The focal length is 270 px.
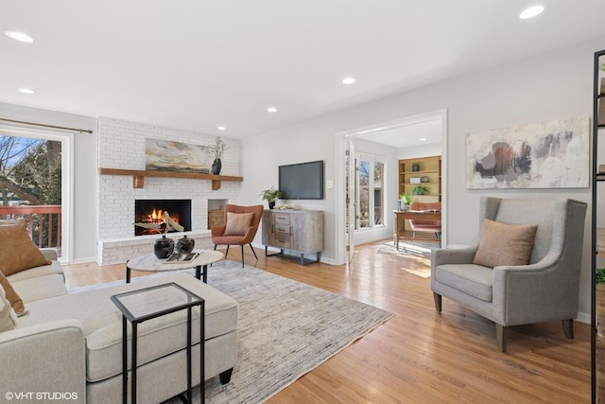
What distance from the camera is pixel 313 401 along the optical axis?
4.76 feet

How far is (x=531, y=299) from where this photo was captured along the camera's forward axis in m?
1.92

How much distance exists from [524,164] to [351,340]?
7.39ft

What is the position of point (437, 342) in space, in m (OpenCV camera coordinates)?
(0.99, 1.03, 2.02)

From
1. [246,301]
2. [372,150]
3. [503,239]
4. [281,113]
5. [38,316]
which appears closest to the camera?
[38,316]

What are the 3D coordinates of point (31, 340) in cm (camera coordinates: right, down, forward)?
(-96, 49, 97)

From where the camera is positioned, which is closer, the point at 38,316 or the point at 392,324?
the point at 38,316

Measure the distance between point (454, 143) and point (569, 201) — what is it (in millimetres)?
1216

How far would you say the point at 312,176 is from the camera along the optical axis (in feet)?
15.1

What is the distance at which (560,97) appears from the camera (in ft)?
7.88

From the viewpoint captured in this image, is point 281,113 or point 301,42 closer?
point 301,42

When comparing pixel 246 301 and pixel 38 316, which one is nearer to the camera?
pixel 38 316

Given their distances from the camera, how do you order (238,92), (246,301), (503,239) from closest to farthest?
(503,239)
(246,301)
(238,92)

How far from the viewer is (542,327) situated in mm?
2242

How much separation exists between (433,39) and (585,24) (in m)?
1.07

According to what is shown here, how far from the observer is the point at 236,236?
4.44 m

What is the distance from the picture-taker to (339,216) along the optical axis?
4.26 metres

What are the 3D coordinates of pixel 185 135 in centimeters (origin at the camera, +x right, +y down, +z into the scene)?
(-231, -131, 543)

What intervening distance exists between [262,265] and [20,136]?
401 centimetres

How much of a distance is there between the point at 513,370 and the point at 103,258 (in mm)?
5041

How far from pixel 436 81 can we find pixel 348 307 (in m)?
2.64

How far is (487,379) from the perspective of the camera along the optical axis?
1.61 m

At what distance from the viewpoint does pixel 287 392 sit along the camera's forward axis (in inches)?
59.9
